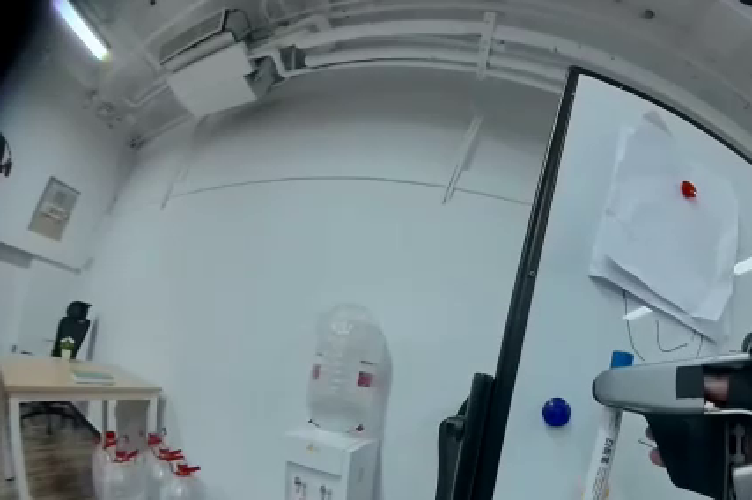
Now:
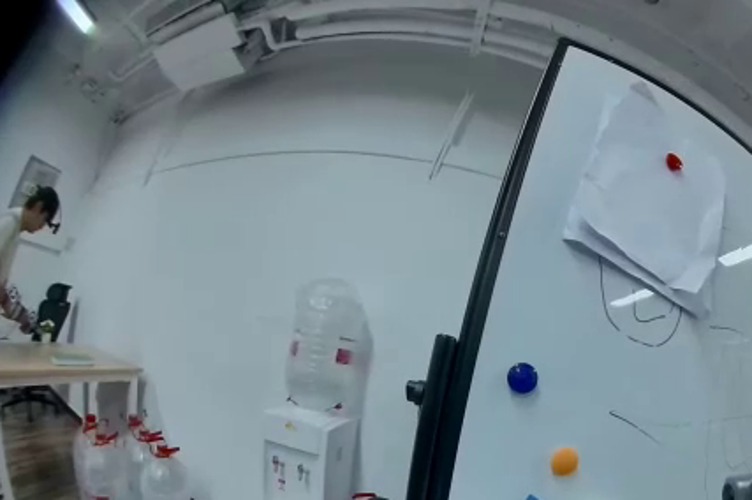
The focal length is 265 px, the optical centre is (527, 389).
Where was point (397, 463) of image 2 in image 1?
[419, 487]
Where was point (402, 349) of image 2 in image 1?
[421, 375]
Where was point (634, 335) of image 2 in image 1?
[659, 365]
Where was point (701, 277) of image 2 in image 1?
[721, 304]
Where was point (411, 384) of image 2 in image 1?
[451, 421]
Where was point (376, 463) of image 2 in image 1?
[396, 484]
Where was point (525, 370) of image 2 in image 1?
[559, 404]
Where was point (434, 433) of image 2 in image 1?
[473, 470]
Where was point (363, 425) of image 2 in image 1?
[384, 446]
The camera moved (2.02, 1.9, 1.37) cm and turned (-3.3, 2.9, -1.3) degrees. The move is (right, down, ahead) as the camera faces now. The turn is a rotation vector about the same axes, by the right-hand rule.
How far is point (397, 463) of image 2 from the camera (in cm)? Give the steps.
In image 1: (419, 487)
Lens distortion: too large to triangulate
Depth ~ 108.4 cm
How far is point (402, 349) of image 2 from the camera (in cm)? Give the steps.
In image 1: (421, 375)
Lens distortion: small
With the camera's turn undone = (421, 375) rotated by (3.3, -2.9, 1.3) degrees = (405, 357)
Parallax in y = 357 - 349 = 8 px, too small to triangulate
Depth ~ 107.5 cm
